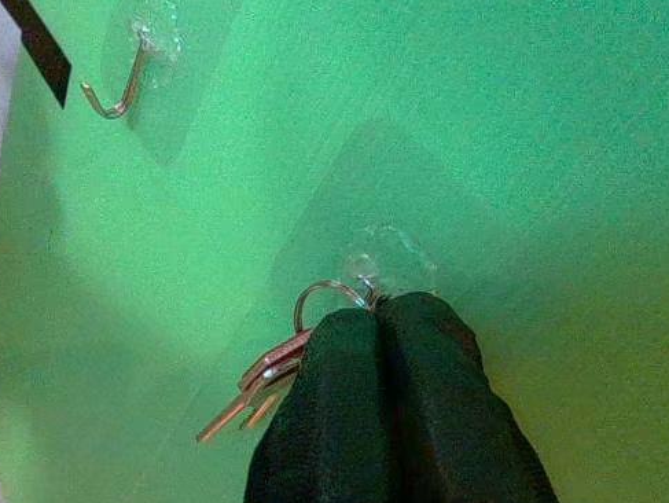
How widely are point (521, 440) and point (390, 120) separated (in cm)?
6.3

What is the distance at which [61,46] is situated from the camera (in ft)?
0.663

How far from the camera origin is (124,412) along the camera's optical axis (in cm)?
19.7

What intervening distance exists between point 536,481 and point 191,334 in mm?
116

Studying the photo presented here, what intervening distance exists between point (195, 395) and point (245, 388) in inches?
1.72

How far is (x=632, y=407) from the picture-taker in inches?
3.33

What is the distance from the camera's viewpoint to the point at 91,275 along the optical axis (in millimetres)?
204

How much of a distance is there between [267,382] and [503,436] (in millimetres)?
66

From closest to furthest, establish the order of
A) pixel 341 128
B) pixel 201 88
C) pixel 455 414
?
pixel 455 414 < pixel 341 128 < pixel 201 88

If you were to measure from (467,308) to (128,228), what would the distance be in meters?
0.122

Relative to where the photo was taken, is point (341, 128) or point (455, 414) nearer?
point (455, 414)

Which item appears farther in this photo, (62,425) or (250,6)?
(62,425)

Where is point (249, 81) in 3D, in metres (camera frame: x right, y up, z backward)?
(-0.020, 0.040, -0.133)

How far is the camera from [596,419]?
88mm

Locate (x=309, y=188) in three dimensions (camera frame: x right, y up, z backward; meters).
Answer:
(-0.005, 0.014, -0.123)

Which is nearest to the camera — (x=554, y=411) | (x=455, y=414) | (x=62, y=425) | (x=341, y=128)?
(x=455, y=414)

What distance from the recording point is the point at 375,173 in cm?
11.1

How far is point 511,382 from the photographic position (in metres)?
0.097

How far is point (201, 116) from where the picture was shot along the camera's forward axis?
0.147 m

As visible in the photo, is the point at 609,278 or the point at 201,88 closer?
the point at 609,278

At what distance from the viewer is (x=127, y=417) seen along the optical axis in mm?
197

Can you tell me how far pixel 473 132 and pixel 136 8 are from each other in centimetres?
11.7

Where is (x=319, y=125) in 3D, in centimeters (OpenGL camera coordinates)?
(-0.3, 2.7, -12.0)
